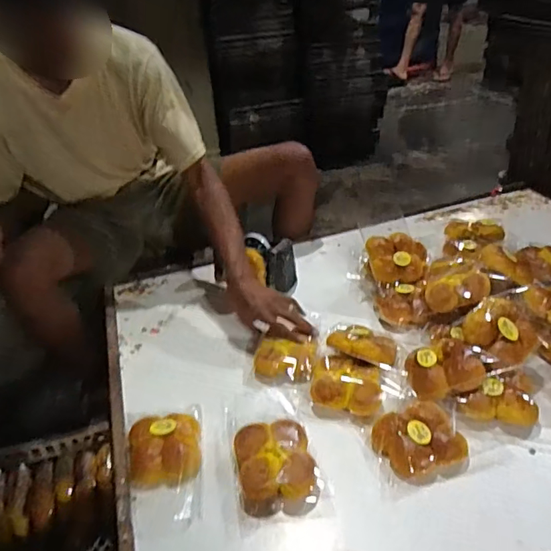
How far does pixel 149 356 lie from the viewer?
0.984 meters

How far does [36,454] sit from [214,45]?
1637mm

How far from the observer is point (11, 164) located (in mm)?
1090

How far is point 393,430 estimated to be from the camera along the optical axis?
742 mm

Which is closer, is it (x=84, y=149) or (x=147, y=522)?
(x=147, y=522)

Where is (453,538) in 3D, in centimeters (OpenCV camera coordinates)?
(22.6, 33.5, 64.6)

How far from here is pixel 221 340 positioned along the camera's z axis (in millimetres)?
998

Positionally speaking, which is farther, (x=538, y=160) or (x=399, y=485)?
(x=538, y=160)

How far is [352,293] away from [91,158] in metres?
0.647

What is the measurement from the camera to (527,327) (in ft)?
2.819

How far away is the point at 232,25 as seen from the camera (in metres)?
2.025

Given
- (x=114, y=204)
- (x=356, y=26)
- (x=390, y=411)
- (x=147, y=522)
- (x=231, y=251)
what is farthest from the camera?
(x=356, y=26)

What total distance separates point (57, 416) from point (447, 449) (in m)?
1.013

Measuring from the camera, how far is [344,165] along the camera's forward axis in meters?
2.419

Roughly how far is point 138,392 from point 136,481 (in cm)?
20.1

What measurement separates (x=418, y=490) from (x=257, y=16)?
6.403ft

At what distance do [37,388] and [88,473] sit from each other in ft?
1.561

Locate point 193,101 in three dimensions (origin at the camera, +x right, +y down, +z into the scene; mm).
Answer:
(-325, -690, 2011)

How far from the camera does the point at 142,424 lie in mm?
784

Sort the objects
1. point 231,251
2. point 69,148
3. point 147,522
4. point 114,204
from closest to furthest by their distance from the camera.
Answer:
point 147,522 → point 231,251 → point 69,148 → point 114,204

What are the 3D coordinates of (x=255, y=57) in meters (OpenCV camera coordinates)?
(-0.083, -0.911, 2.123)

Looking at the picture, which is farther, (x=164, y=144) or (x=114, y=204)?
(x=114, y=204)

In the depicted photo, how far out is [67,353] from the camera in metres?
1.357
